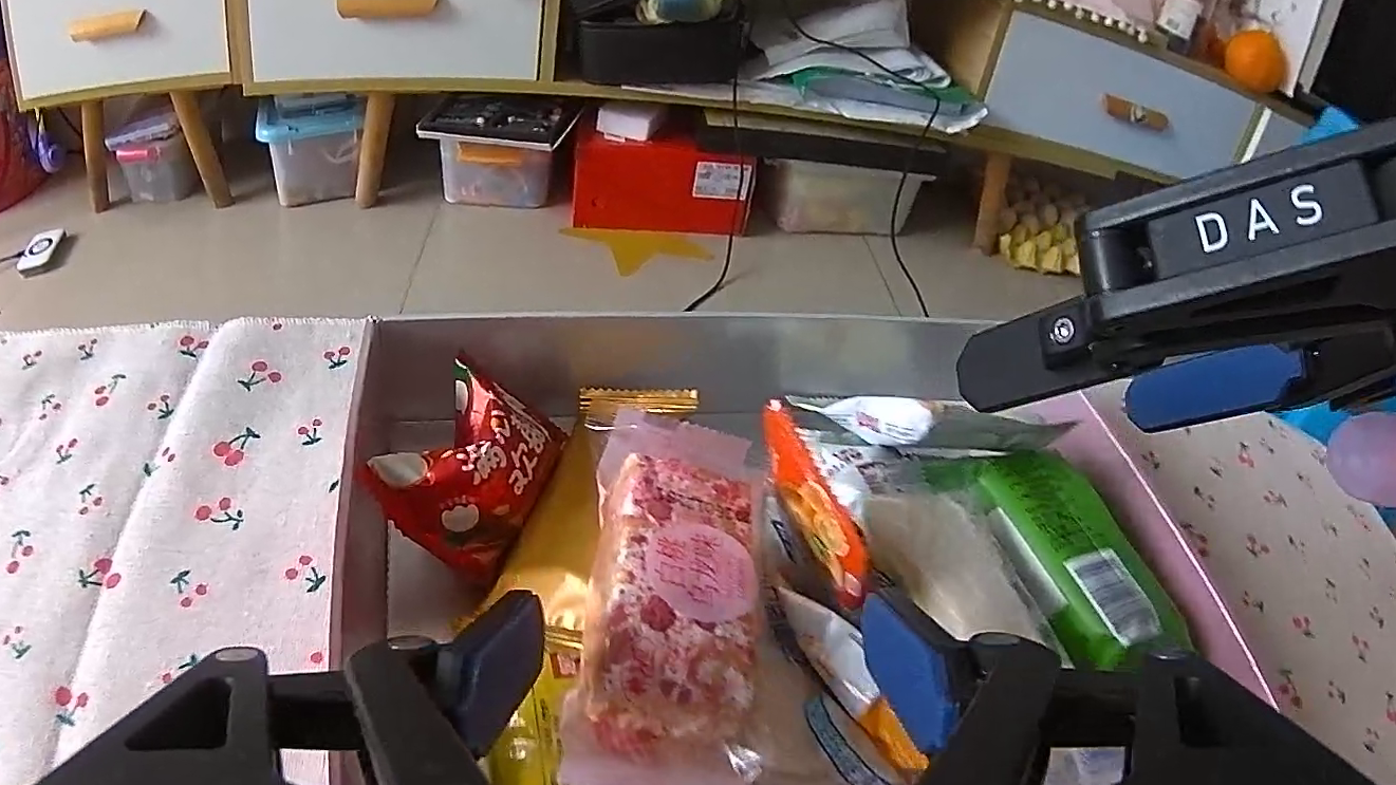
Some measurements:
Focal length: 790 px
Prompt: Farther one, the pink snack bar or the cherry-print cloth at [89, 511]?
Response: The cherry-print cloth

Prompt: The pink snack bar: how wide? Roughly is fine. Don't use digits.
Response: Four centimetres

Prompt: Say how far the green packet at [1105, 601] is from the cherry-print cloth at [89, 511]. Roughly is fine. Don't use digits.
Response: Thirty-two centimetres

